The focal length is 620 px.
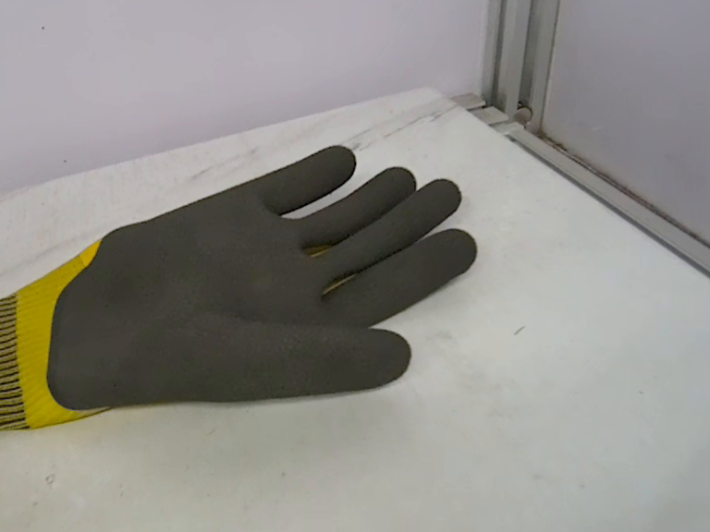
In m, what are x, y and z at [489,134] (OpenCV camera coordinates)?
(0.070, -0.067, 0.399)

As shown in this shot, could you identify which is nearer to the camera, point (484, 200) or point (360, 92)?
point (484, 200)

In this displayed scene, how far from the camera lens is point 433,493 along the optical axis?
0.195 meters

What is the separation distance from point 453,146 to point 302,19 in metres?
0.130

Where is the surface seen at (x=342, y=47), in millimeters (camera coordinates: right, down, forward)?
(-14, -133, 450)

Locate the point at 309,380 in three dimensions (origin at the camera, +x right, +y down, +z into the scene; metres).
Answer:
(-0.016, 0.035, 0.204)

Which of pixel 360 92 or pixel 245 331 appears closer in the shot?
pixel 245 331

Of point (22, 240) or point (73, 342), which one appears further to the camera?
point (22, 240)

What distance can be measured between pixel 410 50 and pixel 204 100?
0.144m

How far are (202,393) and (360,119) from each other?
26.2 cm

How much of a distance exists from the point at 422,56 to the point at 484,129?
9.6 cm

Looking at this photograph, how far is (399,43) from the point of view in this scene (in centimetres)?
46.5

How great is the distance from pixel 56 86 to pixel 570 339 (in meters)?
0.329

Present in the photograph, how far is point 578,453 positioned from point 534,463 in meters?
0.014

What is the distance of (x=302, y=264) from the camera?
0.838ft

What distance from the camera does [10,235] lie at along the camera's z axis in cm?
33.4

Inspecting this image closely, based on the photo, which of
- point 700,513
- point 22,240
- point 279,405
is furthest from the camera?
point 22,240

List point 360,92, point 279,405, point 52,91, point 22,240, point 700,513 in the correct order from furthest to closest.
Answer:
point 360,92
point 52,91
point 22,240
point 279,405
point 700,513

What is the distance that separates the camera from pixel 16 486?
191mm

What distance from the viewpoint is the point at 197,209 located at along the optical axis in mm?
276

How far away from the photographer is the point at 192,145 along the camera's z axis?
419 millimetres

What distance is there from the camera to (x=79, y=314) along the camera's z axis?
0.239 meters

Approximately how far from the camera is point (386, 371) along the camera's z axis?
0.211 metres
